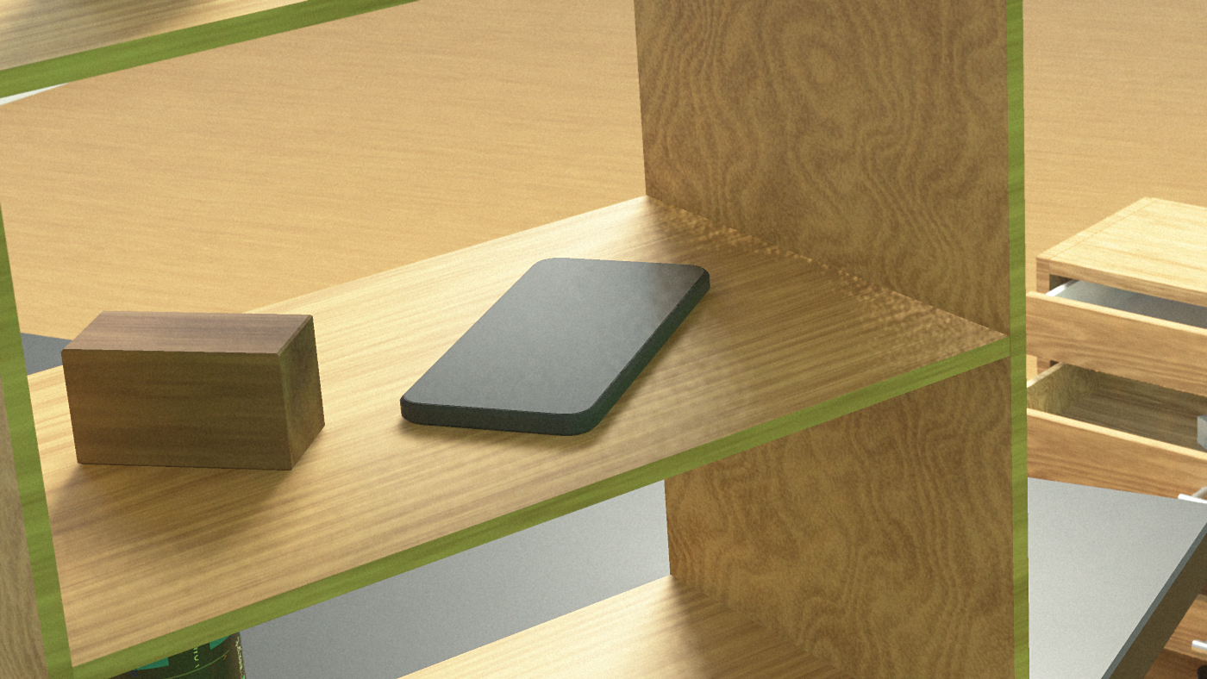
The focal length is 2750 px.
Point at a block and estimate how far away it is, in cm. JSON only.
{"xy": [194, 389], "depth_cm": 93.6}
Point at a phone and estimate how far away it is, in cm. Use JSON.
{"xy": [557, 347], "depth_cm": 100.8}
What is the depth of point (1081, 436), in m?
2.622
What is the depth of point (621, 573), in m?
1.278
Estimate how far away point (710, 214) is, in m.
1.152
